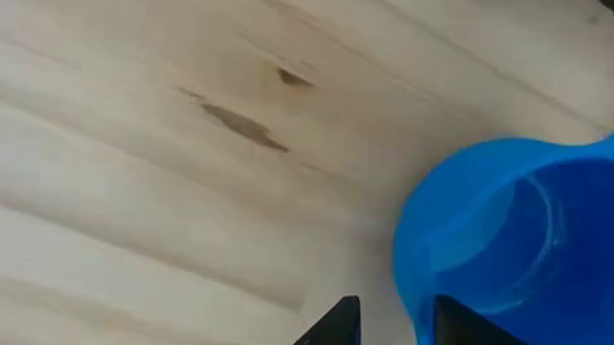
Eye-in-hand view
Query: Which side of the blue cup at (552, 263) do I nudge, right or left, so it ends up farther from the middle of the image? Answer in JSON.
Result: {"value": "left"}
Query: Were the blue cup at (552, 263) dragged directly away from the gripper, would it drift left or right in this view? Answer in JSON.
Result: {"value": "right"}
